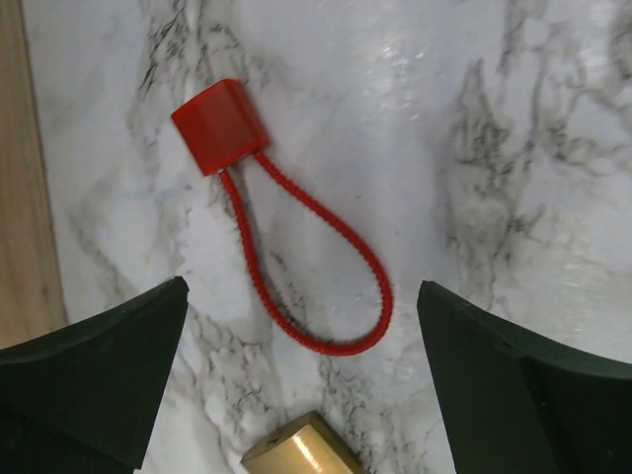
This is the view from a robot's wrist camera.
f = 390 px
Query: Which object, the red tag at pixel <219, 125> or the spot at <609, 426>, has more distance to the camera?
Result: red tag at pixel <219, 125>
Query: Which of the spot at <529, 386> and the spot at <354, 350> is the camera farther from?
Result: spot at <354, 350>
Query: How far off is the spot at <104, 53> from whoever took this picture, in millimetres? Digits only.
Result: 188
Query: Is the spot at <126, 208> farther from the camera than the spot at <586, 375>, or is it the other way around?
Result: spot at <126, 208>
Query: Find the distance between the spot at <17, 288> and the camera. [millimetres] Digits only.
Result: 234
